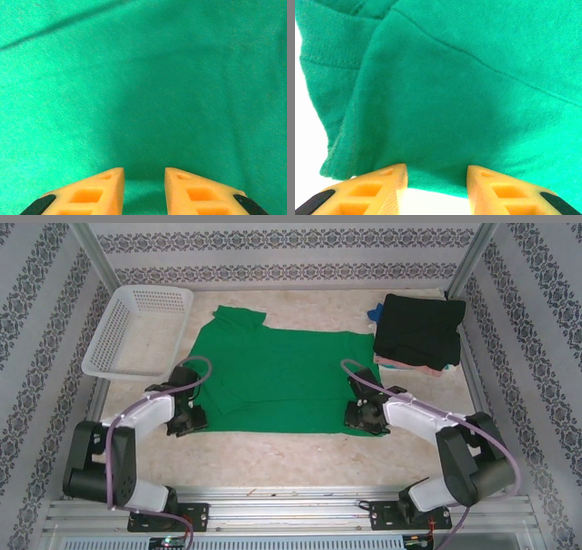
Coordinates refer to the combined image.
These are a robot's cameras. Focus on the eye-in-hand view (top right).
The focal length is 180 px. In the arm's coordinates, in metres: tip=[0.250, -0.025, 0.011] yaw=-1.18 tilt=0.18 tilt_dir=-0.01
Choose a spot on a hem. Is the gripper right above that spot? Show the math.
Hem: pixel (438, 184)
Going straight down, the gripper lands at: (436, 173)
Gap right in the picture ≈ 0.001 m
Gap up in the picture ≈ -0.006 m
Picture right, in the arm's axes = (cos(yaw), sin(yaw)) = (cos(-1.18), sin(-1.18)) = (0.381, -0.925)
Picture up, in the arm's axes = (-sin(yaw), cos(yaw)) = (0.925, 0.381)
Move = gap right × picture right + gap up × picture up = 0.001 × (0.381, -0.925) + (-0.006) × (0.925, 0.381) = (-0.005, -0.003) m
New position = tip + move = (0.250, -0.025) + (-0.005, -0.003) = (0.245, -0.028) m
Distance to move = √((-0.005)² + (-0.003)²) = 0.006 m
Lined up (within 0.02 m)? 0.006 < 0.02, so yes
